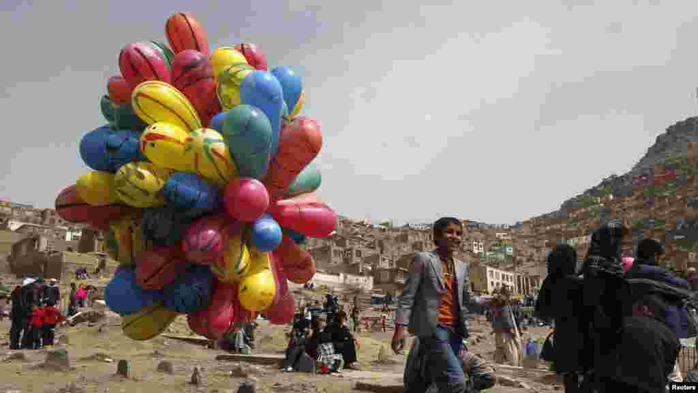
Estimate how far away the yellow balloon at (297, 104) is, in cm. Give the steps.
Opposite edges: (304, 92), (290, 119)
Real size ≈ 29.7 cm
Size in the image = sqrt((304 - 290)^2 + (119 - 92)^2) = 30 px
Focal length ≈ 560 px
Depth = focal length * real size / size in the image = 560 * 29.7 / 30 = 554.4 cm
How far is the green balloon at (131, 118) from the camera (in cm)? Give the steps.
Opposite edges: (115, 124), (146, 124)
Real size ≈ 26.2 cm
Size in the image = 146 - 115 = 31 px
Depth = focal length * real size / size in the image = 560 * 26.2 / 31 = 473.3 cm
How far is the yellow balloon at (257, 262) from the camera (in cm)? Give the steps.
Opposite edges: (253, 246), (253, 274)
Real size ≈ 22.6 cm
Size in the image = 274 - 246 = 28 px
Depth = focal length * real size / size in the image = 560 * 22.6 / 28 = 452.0 cm
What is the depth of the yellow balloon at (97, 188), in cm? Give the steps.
Opposite edges: (76, 188), (114, 188)
Real size ≈ 31.4 cm
Size in the image = 114 - 76 = 38 px
Depth = focal length * real size / size in the image = 560 * 31.4 / 38 = 462.7 cm
